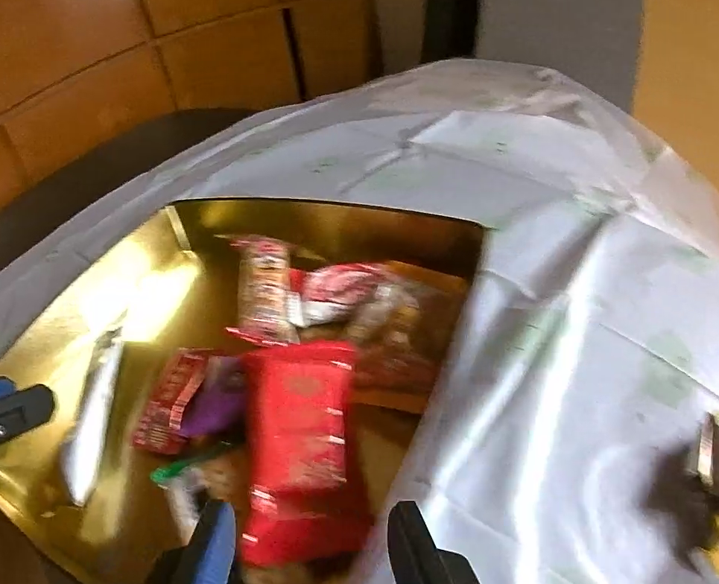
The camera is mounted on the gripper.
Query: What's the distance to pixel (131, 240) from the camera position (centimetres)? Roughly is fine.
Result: 35 centimetres
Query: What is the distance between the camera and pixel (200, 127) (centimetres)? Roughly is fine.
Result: 75 centimetres
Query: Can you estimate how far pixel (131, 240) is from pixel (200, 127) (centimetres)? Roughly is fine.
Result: 48 centimetres
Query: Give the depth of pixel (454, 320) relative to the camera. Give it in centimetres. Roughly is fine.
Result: 24 centimetres
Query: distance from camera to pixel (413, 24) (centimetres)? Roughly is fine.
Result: 128 centimetres
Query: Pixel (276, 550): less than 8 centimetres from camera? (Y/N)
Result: N
